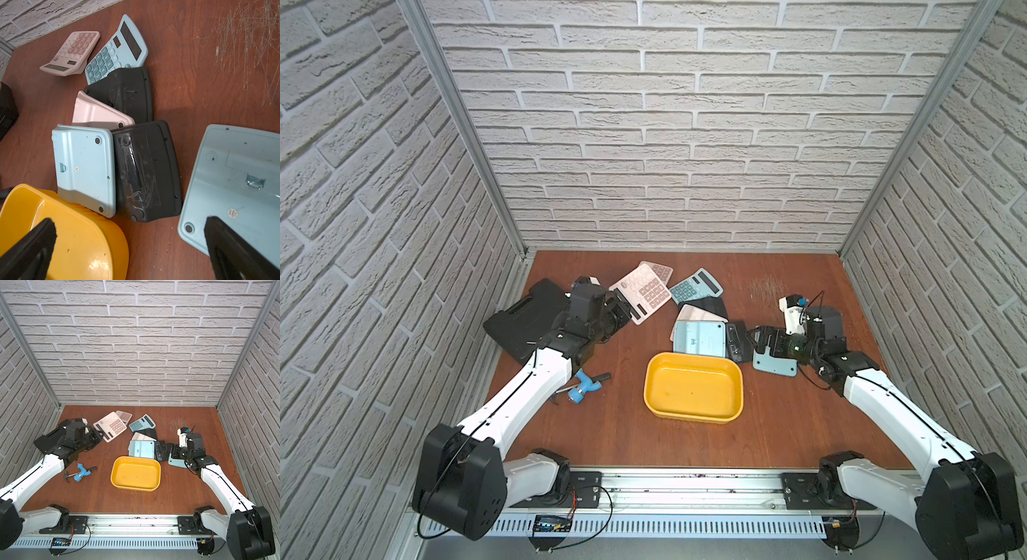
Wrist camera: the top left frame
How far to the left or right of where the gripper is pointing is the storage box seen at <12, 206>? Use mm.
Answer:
For the storage box seen at <12, 206>: 215 millimeters to the left.
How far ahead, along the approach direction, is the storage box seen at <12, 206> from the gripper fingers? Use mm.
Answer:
Something like 137 millimeters.
